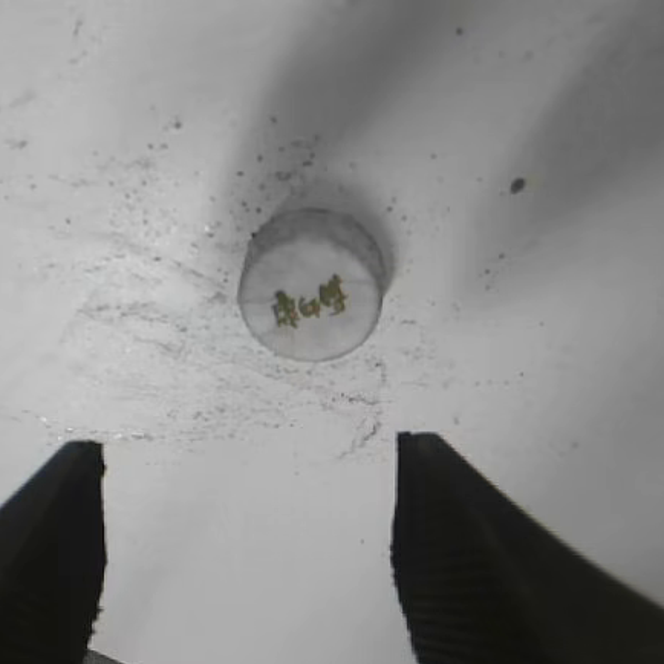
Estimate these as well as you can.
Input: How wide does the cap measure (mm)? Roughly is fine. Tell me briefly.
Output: Somewhere near 28 millimetres.
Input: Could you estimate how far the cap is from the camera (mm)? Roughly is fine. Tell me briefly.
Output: Approximately 145 millimetres.
